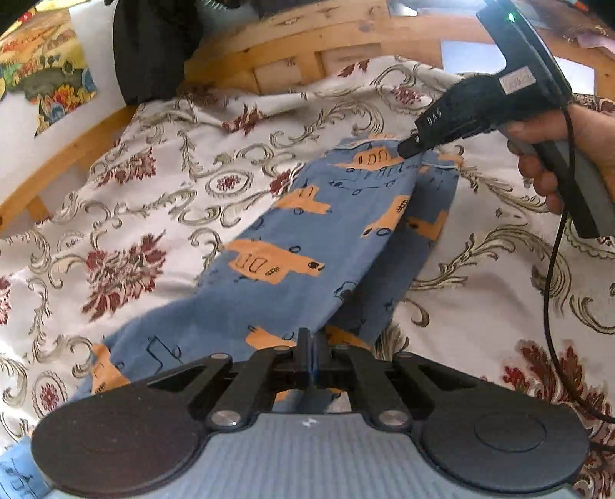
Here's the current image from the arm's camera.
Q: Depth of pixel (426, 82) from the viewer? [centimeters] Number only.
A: 30.7
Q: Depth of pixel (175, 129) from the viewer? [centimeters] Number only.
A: 48.2
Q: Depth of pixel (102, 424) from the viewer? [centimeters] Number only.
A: 4.5
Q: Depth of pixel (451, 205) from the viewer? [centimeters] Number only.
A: 24.3
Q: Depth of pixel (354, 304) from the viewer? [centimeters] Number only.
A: 19.6
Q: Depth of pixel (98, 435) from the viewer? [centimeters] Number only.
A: 4.2
